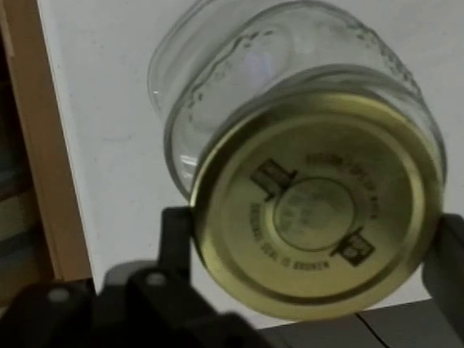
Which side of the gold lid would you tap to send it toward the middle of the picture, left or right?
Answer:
right
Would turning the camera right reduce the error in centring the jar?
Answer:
yes
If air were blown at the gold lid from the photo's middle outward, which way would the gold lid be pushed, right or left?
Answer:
right
